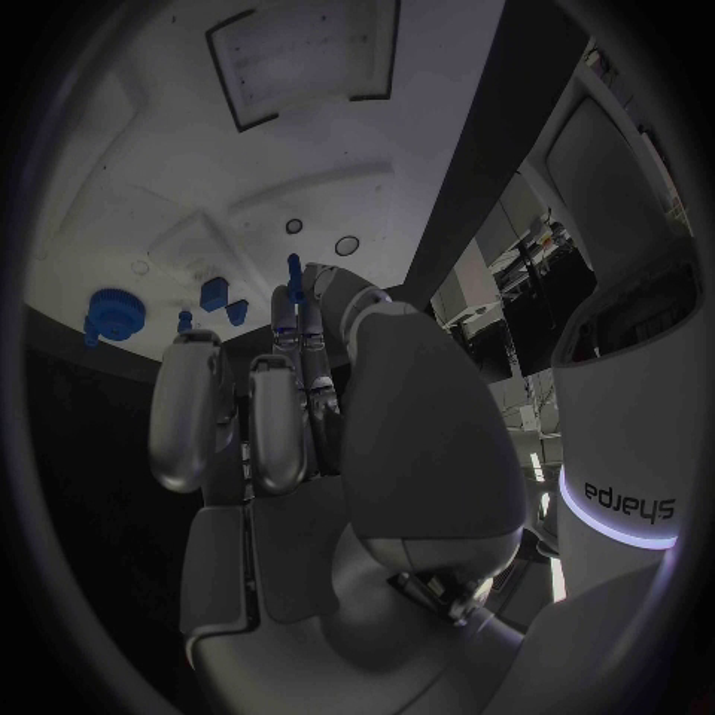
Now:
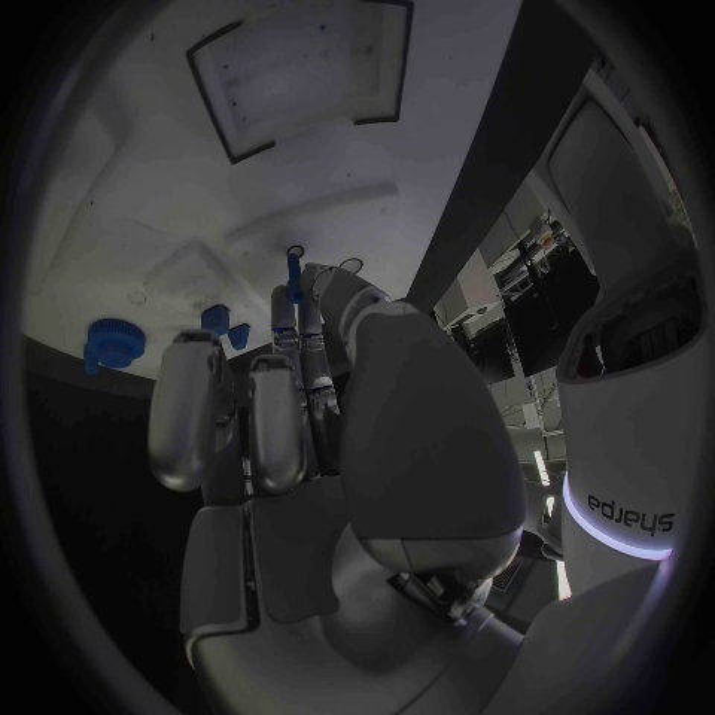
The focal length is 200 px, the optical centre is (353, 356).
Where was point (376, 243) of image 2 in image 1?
[372, 222]
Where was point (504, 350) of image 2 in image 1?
[502, 352]
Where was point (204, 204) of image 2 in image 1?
[210, 174]
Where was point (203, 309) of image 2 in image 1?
[203, 281]
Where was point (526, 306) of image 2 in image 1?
[525, 307]
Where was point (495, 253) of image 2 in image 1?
[494, 252]
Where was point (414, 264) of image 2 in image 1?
[411, 248]
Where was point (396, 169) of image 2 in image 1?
[391, 148]
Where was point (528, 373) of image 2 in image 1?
[525, 373]
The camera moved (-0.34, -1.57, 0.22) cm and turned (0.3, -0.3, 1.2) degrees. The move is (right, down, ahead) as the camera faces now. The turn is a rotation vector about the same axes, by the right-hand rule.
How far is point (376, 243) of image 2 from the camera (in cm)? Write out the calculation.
In image 1: (372, 222)
Lens distortion: too large to triangulate
Estimated depth ≈ 14.5 cm
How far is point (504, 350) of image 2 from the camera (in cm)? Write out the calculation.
In image 1: (502, 352)
Lens distortion: too large to triangulate
Estimated depth ≈ 126.4 cm
